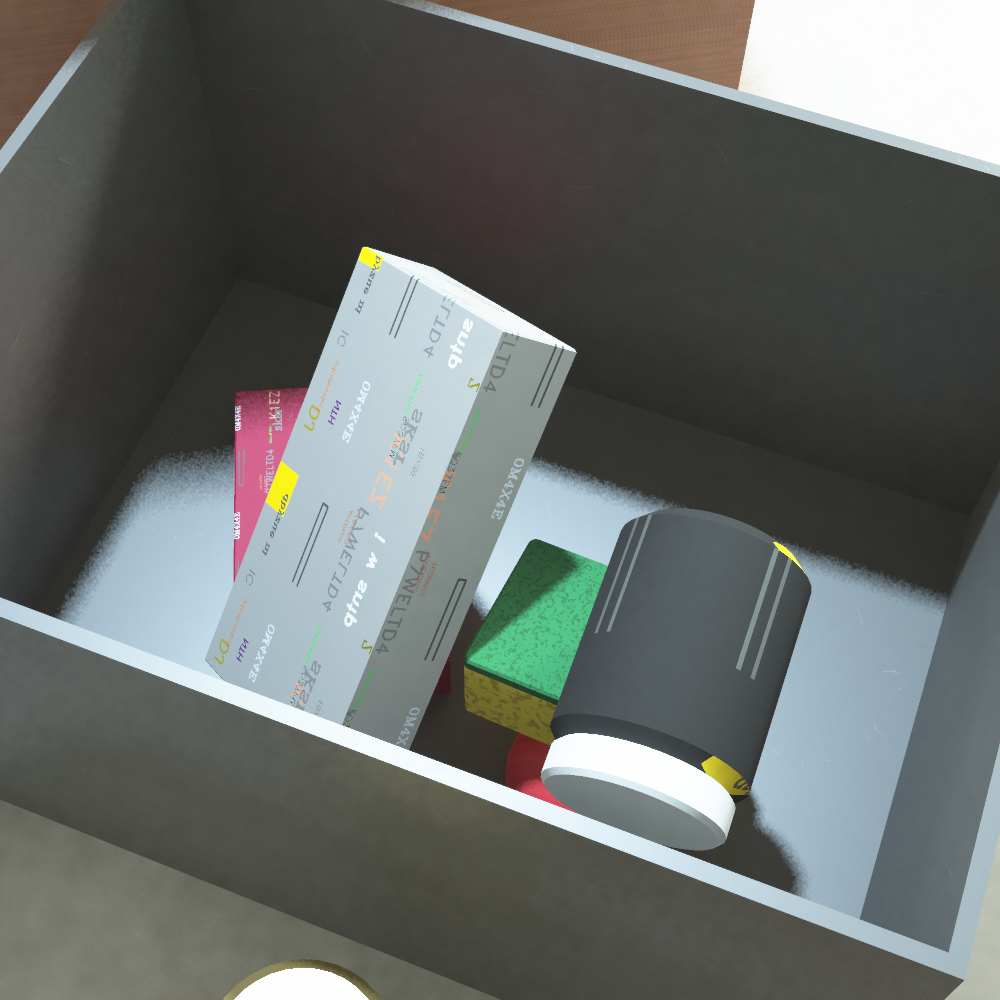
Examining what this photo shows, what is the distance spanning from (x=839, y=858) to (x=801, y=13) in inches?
20.32

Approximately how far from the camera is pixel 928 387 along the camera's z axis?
2.322 feet

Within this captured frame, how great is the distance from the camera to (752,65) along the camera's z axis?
930 millimetres

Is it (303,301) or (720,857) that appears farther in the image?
(303,301)

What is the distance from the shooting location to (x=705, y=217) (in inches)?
26.46

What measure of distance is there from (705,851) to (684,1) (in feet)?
1.269

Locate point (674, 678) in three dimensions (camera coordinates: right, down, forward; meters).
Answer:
(0.058, 0.059, 0.535)

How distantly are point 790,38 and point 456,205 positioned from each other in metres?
0.318

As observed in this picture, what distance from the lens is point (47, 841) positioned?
686 mm

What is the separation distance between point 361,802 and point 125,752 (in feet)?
0.336

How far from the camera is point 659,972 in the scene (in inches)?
21.40

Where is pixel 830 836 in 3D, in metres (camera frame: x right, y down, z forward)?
(0.141, 0.144, 0.690)

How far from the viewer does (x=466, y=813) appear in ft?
1.589

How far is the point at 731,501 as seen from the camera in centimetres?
77.5

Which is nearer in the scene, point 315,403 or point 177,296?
point 315,403

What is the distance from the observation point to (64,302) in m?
0.668

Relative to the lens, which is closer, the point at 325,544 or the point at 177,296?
the point at 325,544
